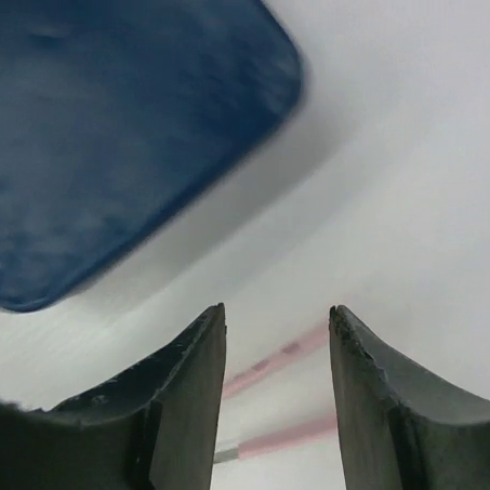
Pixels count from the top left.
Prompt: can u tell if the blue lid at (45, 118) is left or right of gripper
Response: left

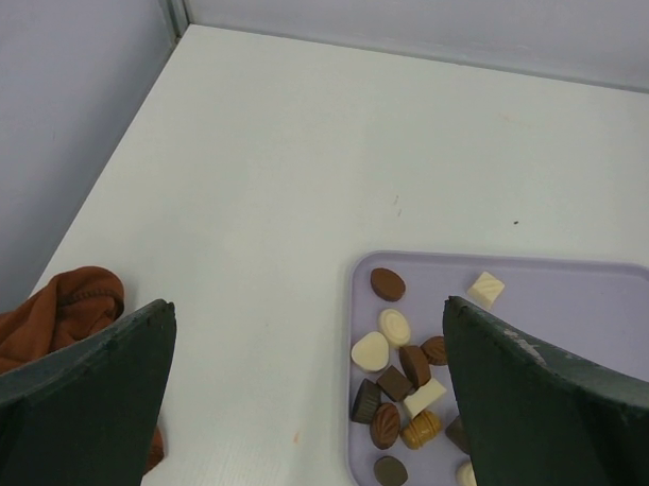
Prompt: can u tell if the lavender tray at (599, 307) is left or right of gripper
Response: right

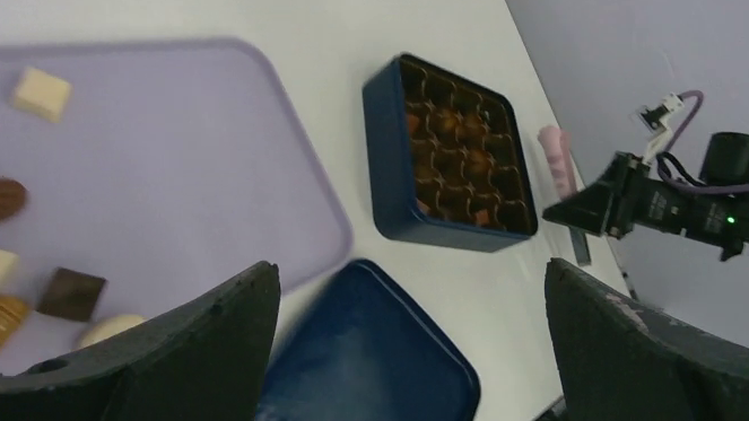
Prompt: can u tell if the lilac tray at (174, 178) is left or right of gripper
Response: left

